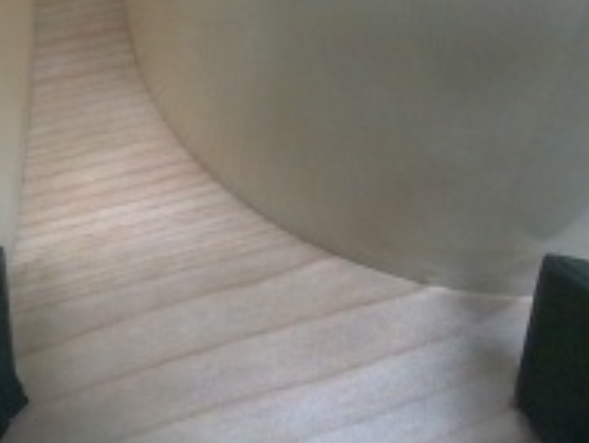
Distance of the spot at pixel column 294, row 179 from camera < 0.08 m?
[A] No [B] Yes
[A]
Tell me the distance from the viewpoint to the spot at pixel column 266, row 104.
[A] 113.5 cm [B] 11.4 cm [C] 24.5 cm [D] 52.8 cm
[B]
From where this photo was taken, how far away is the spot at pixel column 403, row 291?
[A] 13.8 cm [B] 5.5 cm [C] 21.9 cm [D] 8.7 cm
[A]
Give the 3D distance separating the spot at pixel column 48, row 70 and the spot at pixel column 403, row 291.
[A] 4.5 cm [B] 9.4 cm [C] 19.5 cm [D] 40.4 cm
[B]
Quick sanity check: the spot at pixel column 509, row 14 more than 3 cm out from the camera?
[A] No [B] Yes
[B]
